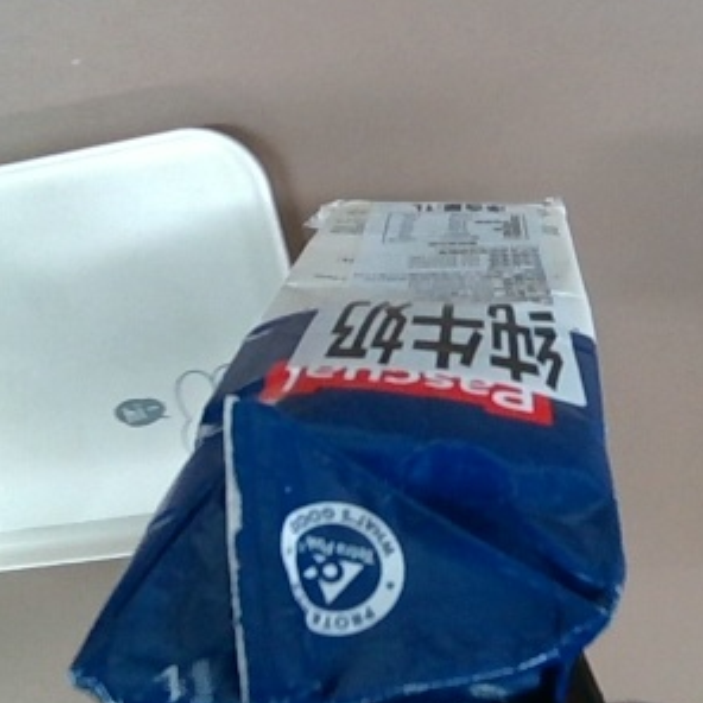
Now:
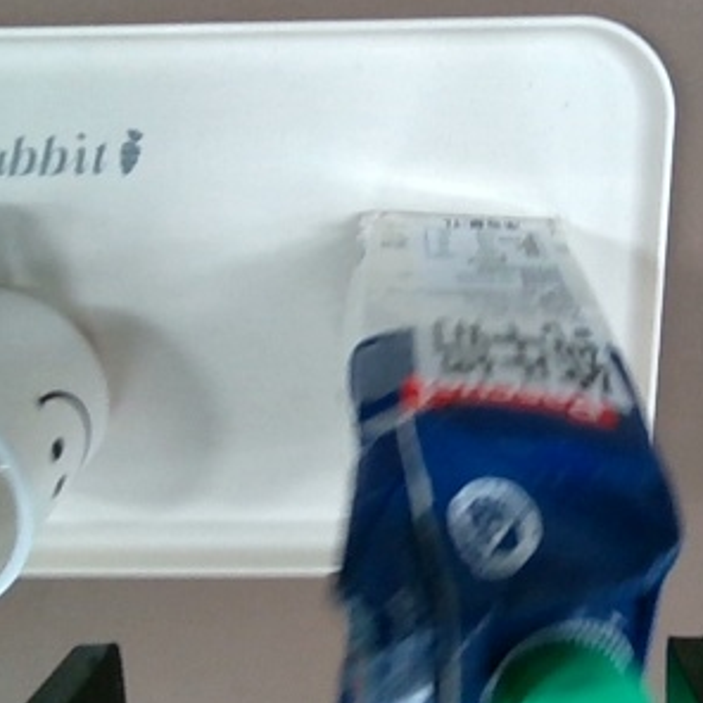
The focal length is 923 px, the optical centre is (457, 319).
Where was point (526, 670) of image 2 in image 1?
moved
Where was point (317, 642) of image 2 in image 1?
hidden
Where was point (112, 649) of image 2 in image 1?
on the gripper
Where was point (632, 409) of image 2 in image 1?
moved
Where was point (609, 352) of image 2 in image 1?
moved
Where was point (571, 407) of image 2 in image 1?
moved
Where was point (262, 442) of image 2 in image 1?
[64, 463]
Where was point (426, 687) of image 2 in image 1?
moved
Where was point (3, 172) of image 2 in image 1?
out of view
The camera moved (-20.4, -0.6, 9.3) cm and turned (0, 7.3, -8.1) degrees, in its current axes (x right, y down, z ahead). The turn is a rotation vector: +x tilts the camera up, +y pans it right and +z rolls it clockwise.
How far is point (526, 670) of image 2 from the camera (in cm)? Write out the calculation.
Same point in image 1: it moved, so can't triangulate
Depth by eye ≈ 15.0 cm
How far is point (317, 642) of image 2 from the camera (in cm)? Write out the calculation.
Same point in image 1: hidden, so can't triangulate
Depth by eye ≈ 41.1 cm
